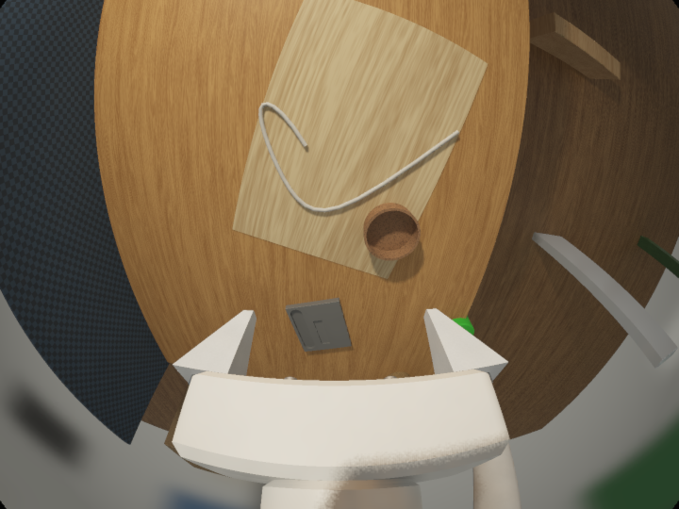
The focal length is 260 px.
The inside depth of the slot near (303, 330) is 6 millimetres.
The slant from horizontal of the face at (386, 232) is 0 deg.
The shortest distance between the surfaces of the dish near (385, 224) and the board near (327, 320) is 124 millimetres.
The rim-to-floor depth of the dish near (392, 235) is 24 millimetres.
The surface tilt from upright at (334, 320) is 90 deg.
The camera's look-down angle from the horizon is 61 deg.
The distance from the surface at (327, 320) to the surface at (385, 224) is 227 millimetres.
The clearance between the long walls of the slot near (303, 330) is 24 millimetres.
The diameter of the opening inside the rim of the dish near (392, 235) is 82 millimetres.
